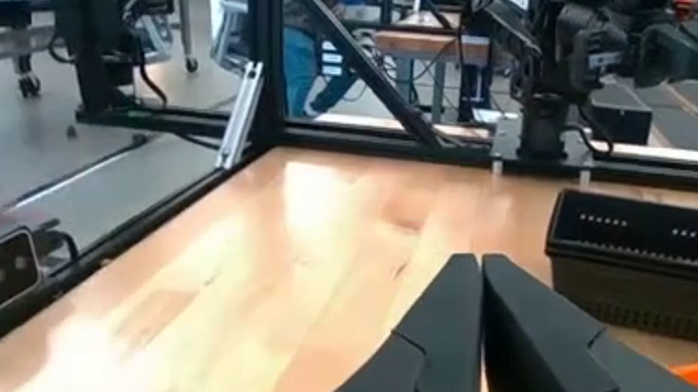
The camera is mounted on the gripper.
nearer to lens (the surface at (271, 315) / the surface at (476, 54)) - the surface at (271, 315)
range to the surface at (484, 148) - 75 cm
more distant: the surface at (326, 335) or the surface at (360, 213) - the surface at (360, 213)
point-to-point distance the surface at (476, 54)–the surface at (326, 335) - 184 cm
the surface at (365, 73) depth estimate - 76 cm
